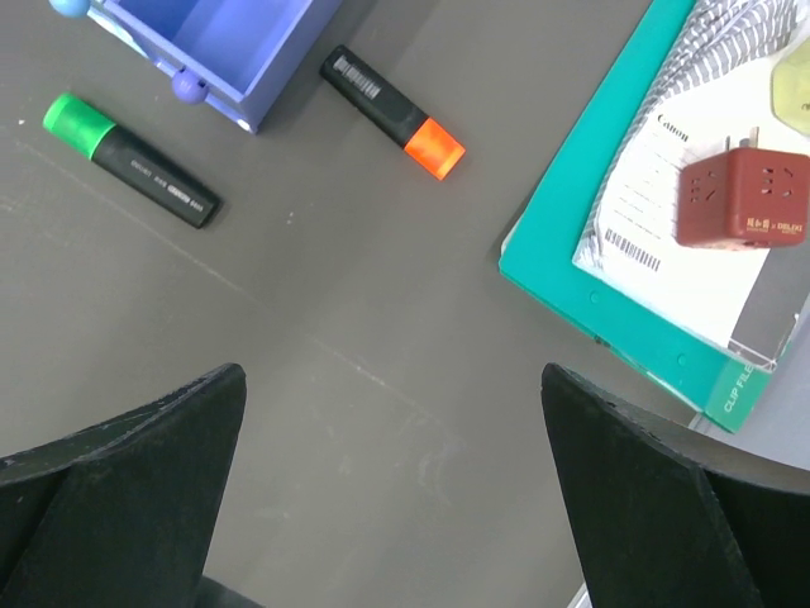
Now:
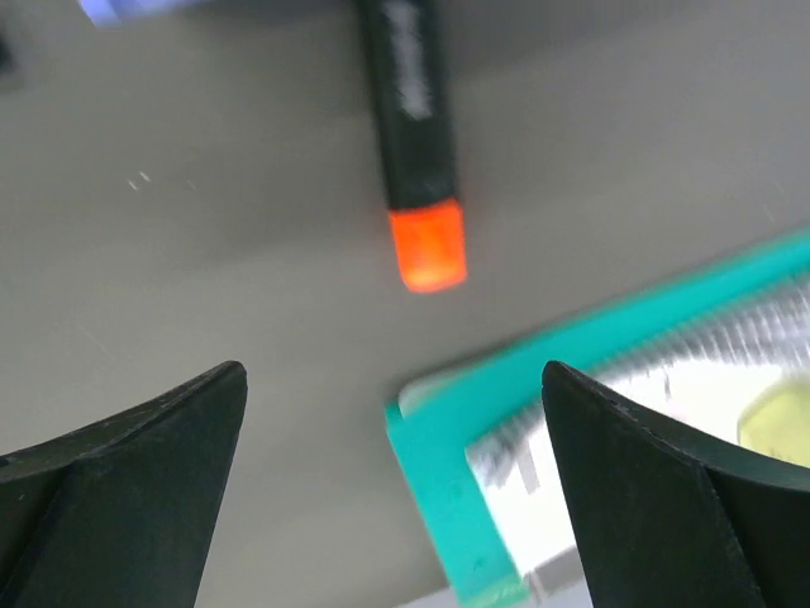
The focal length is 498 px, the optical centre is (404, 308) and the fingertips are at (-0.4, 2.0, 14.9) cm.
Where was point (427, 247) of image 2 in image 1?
[431, 148]
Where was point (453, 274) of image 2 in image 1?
[458, 153]
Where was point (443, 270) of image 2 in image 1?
[452, 155]
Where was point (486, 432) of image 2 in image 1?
[579, 238]
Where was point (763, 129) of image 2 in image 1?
out of view
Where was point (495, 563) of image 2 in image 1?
[694, 352]
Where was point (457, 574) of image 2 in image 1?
[670, 379]
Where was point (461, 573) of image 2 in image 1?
[672, 376]
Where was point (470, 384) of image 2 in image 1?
[537, 207]
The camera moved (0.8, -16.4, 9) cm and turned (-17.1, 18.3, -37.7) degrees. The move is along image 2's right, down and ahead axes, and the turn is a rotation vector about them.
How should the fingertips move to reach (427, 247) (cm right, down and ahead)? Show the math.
Match in image 1: (431, 148)
Lens distortion: small
Corrected for the turn = (431, 148) rotated by (17.1, -18.3, 37.7) degrees = (433, -22)
Parallax in y = -22 - 247 = -269 px
Pixels from centre = -22 - 308 = -330 px
Depth = (focal length · move down - pixels from centre · move ahead) / parallax = (498 · (-16.4) - (-330) · 9) / (-269) = (-8167.2 - (-2970)) / (-269) = -5197.2 / (-269) = 19.3 cm
Right of the camera = (x - centre x) · depth / focal length = (427 - 404) · 19.3 / 498 = 0.9 cm
Down from the camera = (y - centre y) · depth / focal length = (247 - 308) · 19.3 / 498 = -2.4 cm
Offset = (right, down, depth) - fingertips = (0.9, -2.4, 19.3) - (-0.4, 2.0, 14.9) = (1.3, -4.4, 4.4) cm
Between the fingers? no
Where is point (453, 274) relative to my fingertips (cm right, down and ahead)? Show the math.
Match in image 1: (458, 153)
Lens distortion: small
Corrected for the turn = (458, 153) rotated by (17.1, -18.3, 37.7) degrees = (451, 7)
Parallax in y = 7 - 274 = -267 px
Pixels from centre = 7 - 308 = -301 px
Depth = (focal length · move down - pixels from centre · move ahead) / parallax = (498 · (-16.4) - (-301) · 9) / (-267) = (-8167.2 - (-2709)) / (-267) = -5458.2 / (-267) = 20.4 cm
Right of the camera = (x - centre x) · depth / focal length = (453 - 404) · 20.4 / 498 = 2.0 cm
Down from the camera = (y - centre y) · depth / focal length = (274 - 308) · 20.4 / 498 = -1.4 cm
Offset = (right, down, depth) - fingertips = (2.0, -1.4, 20.4) - (-0.4, 2.0, 14.9) = (2.4, -3.4, 5.5) cm
Between the fingers? no
